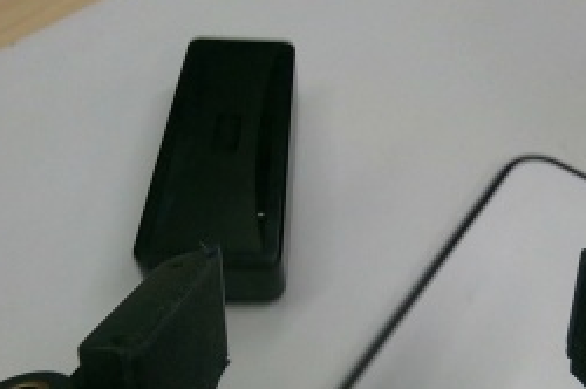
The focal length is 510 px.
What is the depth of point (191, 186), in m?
0.187
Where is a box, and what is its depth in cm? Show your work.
Pixel: (221, 153)
Endpoints: (154, 166), (288, 173)
Apparent size = sqrt((288 - 154)**2 + (173 - 166)**2) = 134 px
Actual size ~ 5.0 cm
Depth = focal length * actual size / apparent size = 510 * 5.0 / 134 = 19.0 cm
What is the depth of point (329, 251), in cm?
20.9
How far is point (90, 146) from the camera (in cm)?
23.2
